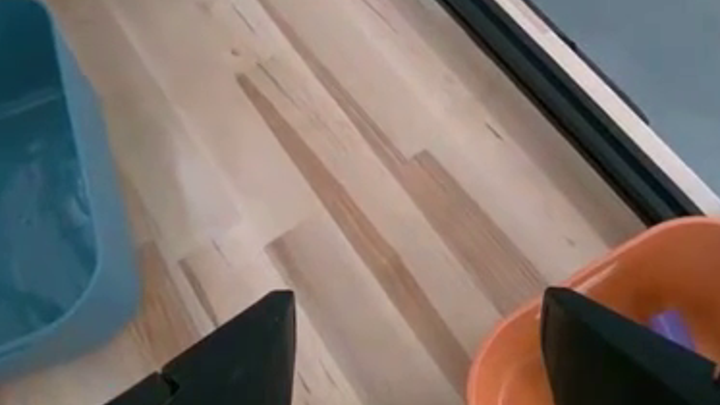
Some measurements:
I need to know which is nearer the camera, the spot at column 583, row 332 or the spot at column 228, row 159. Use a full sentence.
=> In the comparison between the spot at column 583, row 332 and the spot at column 228, row 159, the closer to the camera is the spot at column 583, row 332.
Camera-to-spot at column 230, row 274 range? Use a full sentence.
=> The camera is separated from the spot at column 230, row 274 by 365 mm.
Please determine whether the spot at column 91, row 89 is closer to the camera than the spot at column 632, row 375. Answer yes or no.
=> no
